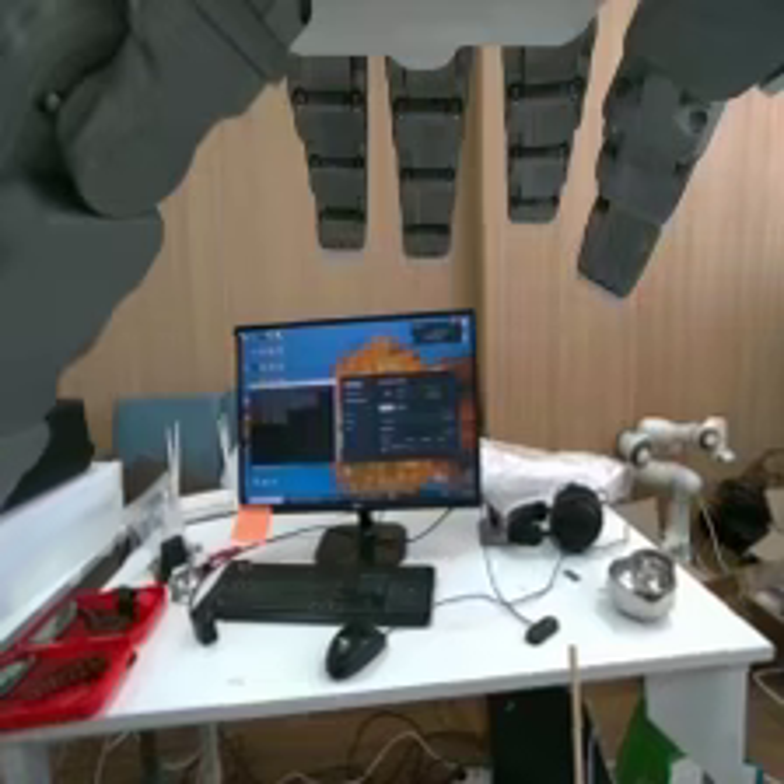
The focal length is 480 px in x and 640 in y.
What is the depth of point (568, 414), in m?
2.590
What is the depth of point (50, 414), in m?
1.072
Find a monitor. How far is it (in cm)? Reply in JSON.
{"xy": [379, 411], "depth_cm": 105.9}
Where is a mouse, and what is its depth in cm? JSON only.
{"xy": [355, 645], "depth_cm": 74.0}
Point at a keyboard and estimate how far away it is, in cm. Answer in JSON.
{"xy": [243, 593], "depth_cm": 92.9}
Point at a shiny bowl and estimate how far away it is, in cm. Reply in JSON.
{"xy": [642, 582], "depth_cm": 82.0}
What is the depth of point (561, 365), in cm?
256.2
